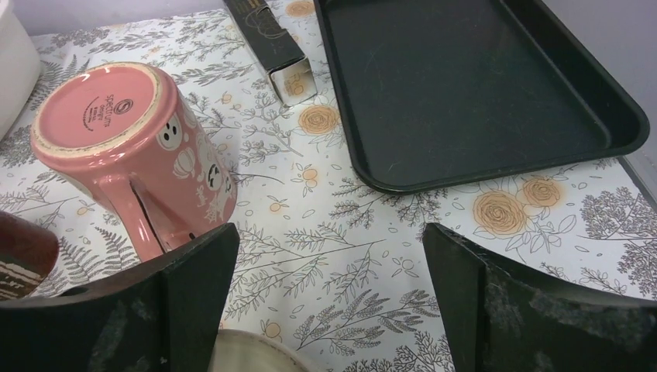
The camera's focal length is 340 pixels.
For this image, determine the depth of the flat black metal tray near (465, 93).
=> 33.1 centimetres
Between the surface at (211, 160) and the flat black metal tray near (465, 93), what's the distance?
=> 24.8 centimetres
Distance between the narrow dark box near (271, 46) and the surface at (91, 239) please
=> 23.5 centimetres
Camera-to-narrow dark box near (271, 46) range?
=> 32.1 centimetres
